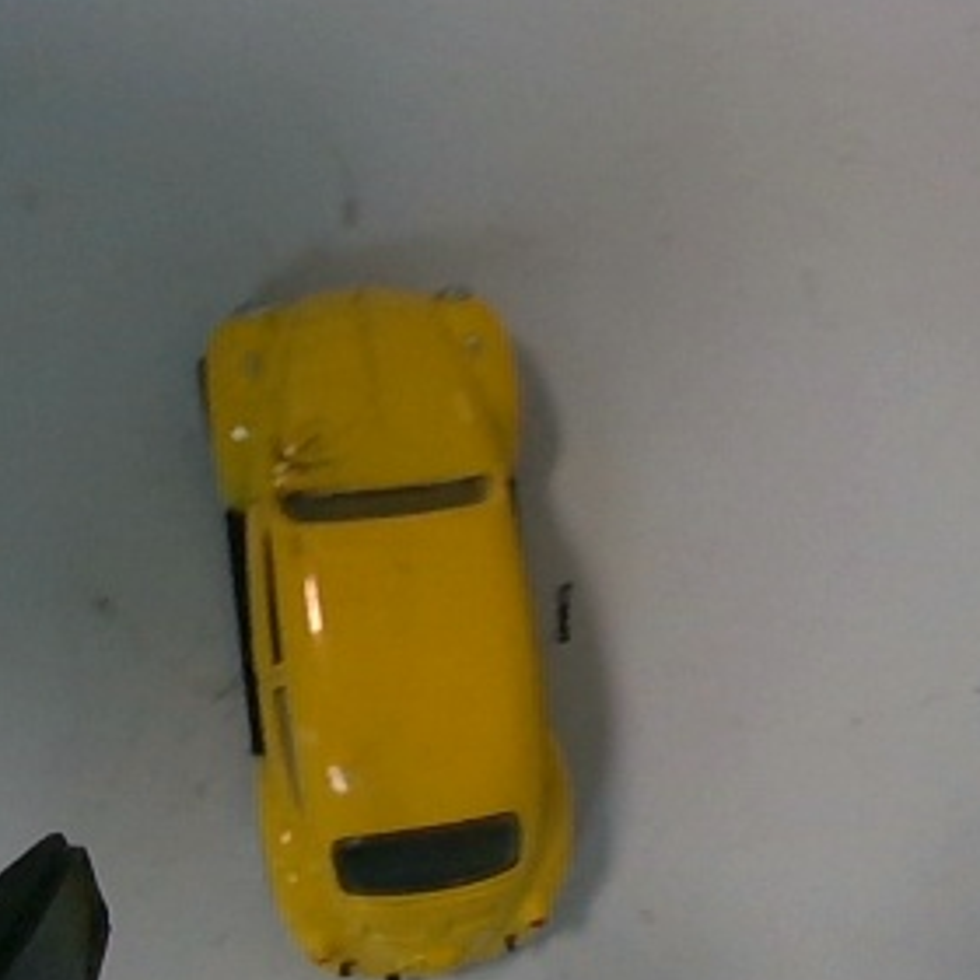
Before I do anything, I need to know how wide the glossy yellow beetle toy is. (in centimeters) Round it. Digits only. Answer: 4
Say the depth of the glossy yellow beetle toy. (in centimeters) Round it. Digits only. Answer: 20
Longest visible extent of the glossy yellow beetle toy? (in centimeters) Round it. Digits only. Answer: 10
